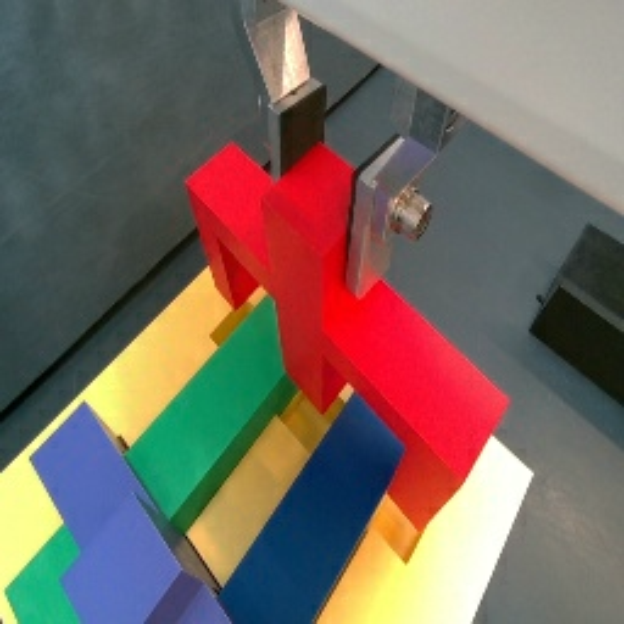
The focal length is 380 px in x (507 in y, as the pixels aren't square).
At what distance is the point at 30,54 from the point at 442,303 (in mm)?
359

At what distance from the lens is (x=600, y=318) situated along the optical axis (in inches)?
10.83

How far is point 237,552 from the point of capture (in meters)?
0.202

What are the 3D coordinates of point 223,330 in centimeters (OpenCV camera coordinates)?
(-5.8, 0.8, 27.0)

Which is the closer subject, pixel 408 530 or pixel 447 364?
pixel 447 364

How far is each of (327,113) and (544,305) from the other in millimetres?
282

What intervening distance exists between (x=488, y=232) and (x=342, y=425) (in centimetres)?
25.7

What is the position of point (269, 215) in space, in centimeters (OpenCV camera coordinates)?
(-1.3, -2.8, 14.2)

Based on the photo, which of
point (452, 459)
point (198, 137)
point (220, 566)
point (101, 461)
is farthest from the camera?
point (198, 137)

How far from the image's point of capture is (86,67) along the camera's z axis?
0.993 feet

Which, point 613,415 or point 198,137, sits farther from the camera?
point 198,137

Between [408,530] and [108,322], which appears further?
[108,322]

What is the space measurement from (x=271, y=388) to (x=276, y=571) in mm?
70

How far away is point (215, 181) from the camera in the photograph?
0.642 feet

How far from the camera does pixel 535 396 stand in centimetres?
30.0

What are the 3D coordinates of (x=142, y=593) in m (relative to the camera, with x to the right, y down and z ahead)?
(-0.055, 0.071, 0.128)

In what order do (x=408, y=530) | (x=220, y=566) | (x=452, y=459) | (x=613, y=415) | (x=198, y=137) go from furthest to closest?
(x=198, y=137) → (x=613, y=415) → (x=408, y=530) → (x=220, y=566) → (x=452, y=459)

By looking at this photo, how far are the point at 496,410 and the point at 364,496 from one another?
7.5 centimetres

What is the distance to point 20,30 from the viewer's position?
0.279 meters

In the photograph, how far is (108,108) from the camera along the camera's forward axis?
313 millimetres

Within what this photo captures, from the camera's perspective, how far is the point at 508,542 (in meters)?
0.255

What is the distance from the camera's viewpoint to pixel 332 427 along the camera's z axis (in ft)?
0.660

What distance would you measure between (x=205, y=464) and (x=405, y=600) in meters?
0.114
